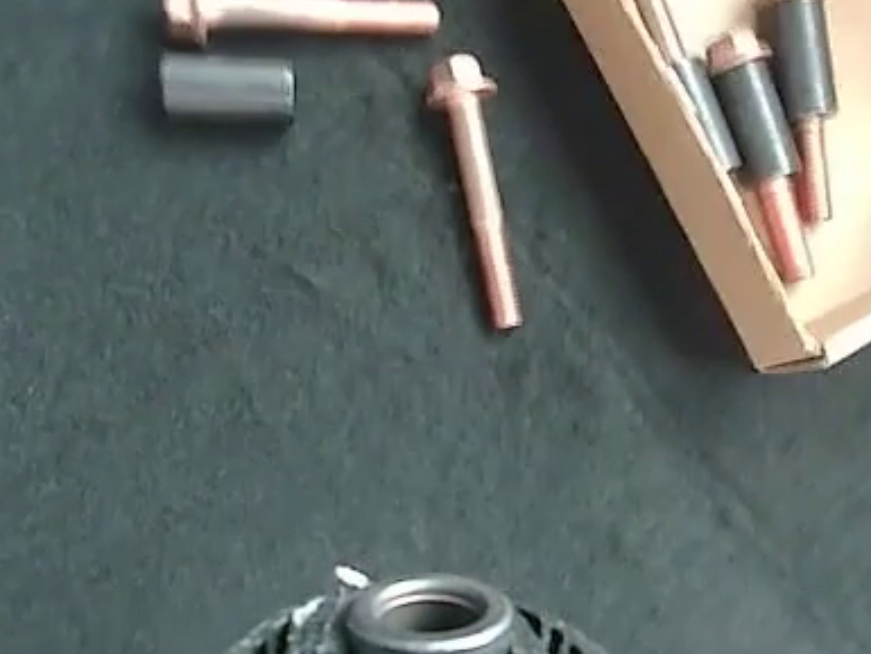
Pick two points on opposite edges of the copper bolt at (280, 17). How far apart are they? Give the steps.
Real span ≈ 7.5 cm
Edges: (164, 2), (422, 36)
Span in pixels = √((422 − 164)² + (36 − 2)²) = 260 px
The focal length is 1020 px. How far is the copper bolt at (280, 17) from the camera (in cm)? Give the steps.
Depth = focal length × real span / span in pixels = 1020 × 7.5 / 260 = 29.4 cm
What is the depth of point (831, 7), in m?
0.331
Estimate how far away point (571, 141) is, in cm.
32.3
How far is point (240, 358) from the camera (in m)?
0.300
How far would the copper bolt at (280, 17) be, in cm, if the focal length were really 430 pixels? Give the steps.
Depth = focal length × real span / span in pixels = 430 × 7.5 / 260 = 12.4 cm
